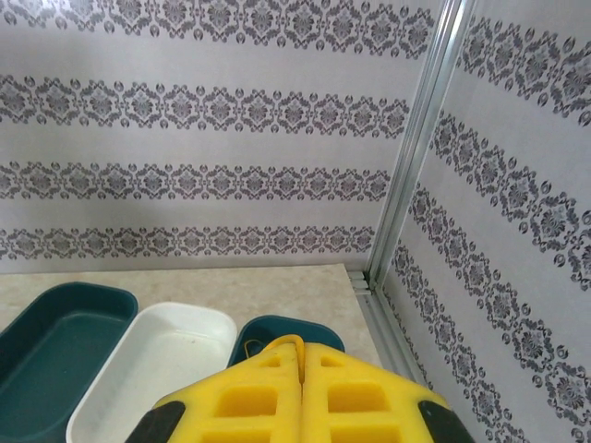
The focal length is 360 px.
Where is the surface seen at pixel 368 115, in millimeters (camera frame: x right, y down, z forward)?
(126, -188, 622)

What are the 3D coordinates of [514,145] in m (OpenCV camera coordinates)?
(0.268, -0.098, 0.440)

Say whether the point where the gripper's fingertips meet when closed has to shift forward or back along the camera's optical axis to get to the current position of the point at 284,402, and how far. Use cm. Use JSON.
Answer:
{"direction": "back", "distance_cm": 3.0}

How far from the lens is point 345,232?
768mm

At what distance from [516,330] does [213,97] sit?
21.05 inches

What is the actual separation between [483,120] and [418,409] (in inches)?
20.59

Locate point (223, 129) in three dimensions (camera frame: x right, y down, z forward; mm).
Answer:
(-119, -159, 602)

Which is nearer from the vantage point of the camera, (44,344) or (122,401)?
(122,401)

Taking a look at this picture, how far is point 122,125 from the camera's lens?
57.2cm

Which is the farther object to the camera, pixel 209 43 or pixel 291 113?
pixel 291 113

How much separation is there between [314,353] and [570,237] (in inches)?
15.77

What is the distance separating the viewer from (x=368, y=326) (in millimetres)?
712

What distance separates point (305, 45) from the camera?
543 mm

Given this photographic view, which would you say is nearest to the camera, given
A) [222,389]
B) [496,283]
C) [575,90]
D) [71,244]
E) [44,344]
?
[222,389]

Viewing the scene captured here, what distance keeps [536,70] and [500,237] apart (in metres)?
0.20

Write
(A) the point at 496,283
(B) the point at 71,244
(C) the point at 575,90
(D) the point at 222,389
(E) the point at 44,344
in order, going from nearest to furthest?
(D) the point at 222,389 → (C) the point at 575,90 → (A) the point at 496,283 → (E) the point at 44,344 → (B) the point at 71,244

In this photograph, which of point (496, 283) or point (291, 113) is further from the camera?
point (291, 113)

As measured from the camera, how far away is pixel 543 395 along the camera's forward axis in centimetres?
40.7

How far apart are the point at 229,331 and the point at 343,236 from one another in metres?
0.32

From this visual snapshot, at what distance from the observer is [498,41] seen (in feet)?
1.52

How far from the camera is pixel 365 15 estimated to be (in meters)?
0.53

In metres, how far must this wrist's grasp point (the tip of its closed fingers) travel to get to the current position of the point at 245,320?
0.59

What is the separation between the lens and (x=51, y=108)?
0.54 metres

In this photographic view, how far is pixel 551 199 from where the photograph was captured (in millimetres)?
391

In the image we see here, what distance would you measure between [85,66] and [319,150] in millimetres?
380

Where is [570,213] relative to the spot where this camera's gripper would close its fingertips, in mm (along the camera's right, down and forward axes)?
(282, -47, 277)

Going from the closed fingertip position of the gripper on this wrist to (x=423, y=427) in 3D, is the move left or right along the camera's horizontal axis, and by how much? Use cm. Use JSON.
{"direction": "right", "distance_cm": 1.9}
